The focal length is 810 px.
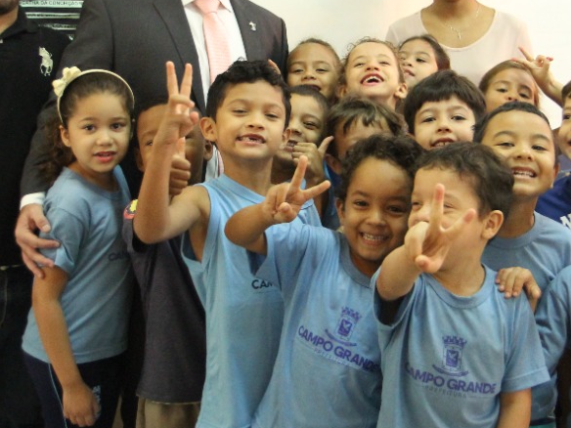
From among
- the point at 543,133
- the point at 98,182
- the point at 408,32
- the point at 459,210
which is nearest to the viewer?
the point at 459,210

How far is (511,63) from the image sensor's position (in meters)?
2.08

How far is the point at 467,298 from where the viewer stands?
4.27ft

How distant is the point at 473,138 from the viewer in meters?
1.70

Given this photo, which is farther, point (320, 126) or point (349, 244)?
point (320, 126)

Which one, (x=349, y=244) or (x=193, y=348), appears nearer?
(x=349, y=244)

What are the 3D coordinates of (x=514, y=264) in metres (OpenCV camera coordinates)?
(0.43, 0.09, 1.48)

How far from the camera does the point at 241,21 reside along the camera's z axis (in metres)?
2.17

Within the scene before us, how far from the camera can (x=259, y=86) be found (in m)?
1.57

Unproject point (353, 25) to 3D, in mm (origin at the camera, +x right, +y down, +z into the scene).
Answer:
(226, -625, 2659)

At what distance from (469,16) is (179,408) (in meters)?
1.46

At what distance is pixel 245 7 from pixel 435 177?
3.66 feet

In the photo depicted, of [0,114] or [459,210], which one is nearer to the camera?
[459,210]

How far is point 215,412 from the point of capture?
62.1 inches

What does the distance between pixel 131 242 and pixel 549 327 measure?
2.61 feet

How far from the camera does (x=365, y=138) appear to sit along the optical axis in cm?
158

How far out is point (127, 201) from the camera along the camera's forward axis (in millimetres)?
1863

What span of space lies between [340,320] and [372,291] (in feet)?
0.29

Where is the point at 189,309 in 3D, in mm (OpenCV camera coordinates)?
(-197, 197, 1737)

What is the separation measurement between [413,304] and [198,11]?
113 cm

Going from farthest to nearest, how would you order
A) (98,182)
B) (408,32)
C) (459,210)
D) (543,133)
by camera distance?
(408,32) → (98,182) → (543,133) → (459,210)

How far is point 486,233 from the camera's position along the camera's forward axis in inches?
51.9

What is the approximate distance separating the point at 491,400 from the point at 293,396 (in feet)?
1.18
